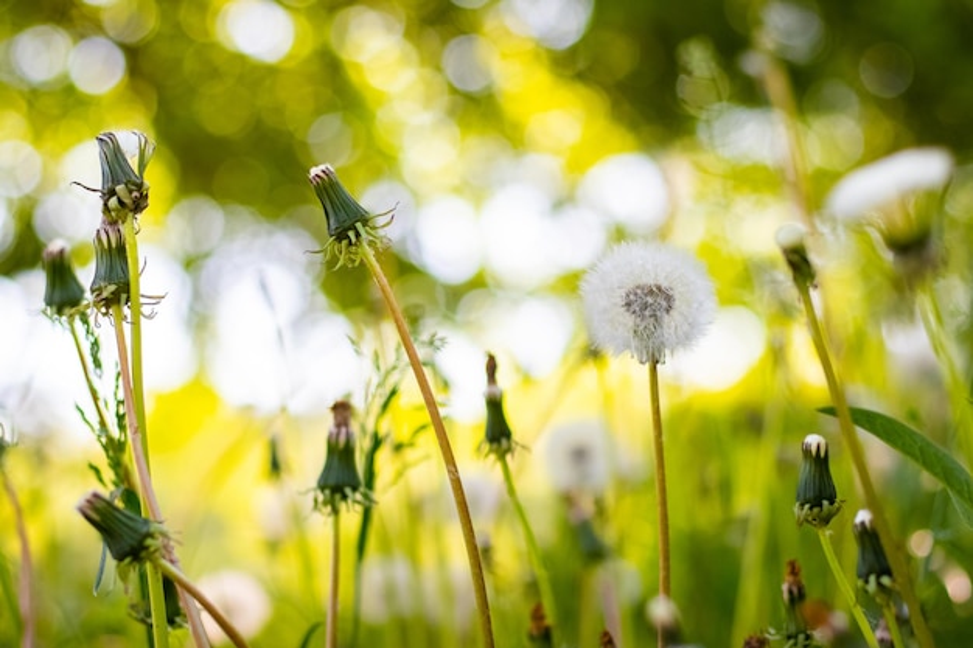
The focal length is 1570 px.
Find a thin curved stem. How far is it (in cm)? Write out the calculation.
Position in the image: (530, 547)
Opposite edges: (501, 454), (555, 644)
Apparent span = √((555 − 501)² + (644 − 454)²) = 198 px
Actual span ≈ 6.7 cm
Depth = focal length × actual span / apparent span = 1570 × 6.7 / 198 = 53.1 cm
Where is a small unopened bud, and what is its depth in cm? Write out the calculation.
Position in the image: (341, 466)
Opposite edges: (336, 512), (342, 401)
Apparent span = √((342 − 336)² + (512 − 401)²) = 111 px
Actual span ≈ 3.4 cm
Depth = focal length × actual span / apparent span = 1570 × 3.4 / 111 = 48.1 cm
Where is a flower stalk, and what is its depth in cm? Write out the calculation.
Position in the image: (849, 434)
Opposite edges: (781, 232), (924, 645)
Apparent span = √((924 − 781)² + (645 − 232)²) = 437 px
Actual span ≈ 11.6 cm
Depth = focal length × actual span / apparent span = 1570 × 11.6 / 437 = 41.7 cm
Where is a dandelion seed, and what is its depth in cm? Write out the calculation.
Position in the image: (647, 300)
Opposite edges: (585, 305), (714, 297)
Apparent span = √((714 − 585)² + (305 − 297)²) = 129 px
Actual span ≈ 4.0 cm
Depth = focal length × actual span / apparent span = 1570 × 4.0 / 129 = 48.7 cm
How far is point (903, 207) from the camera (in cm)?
51.8
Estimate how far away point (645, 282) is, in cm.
49.2
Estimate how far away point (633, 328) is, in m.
0.479
